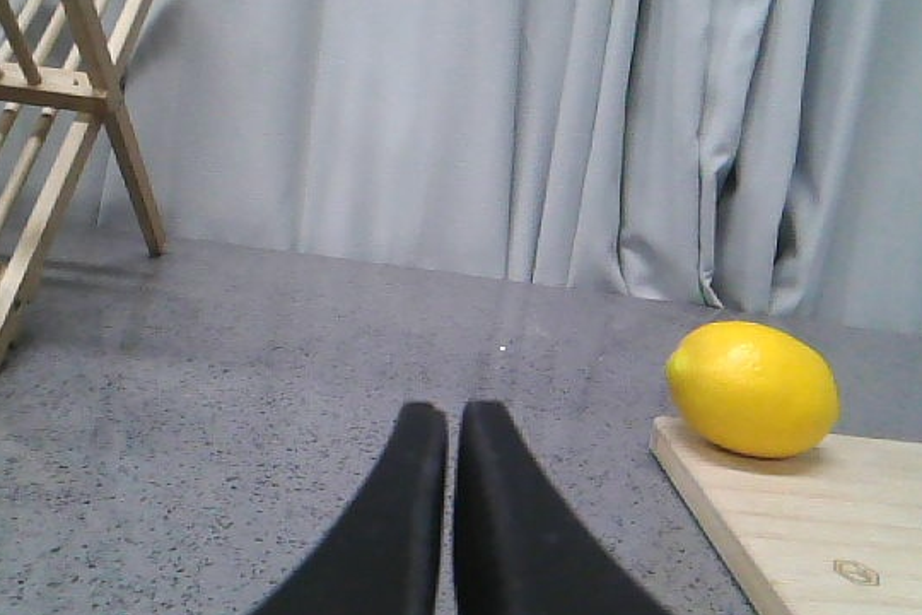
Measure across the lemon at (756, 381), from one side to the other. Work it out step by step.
Real size ≈ 6.2 cm
Edges: (724, 446), (781, 331)
Apparent size = √((781 − 724)² + (446 − 331)²) = 128 px
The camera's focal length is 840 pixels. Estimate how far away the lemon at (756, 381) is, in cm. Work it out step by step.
Depth = focal length × real size / apparent size = 840 × 6.2 / 128 = 40.7 cm
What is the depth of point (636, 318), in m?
0.716
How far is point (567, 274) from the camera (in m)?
0.784
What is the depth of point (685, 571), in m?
0.345
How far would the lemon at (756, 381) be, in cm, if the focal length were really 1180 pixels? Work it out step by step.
Depth = focal length × real size / apparent size = 1180 × 6.2 / 128 = 57.2 cm
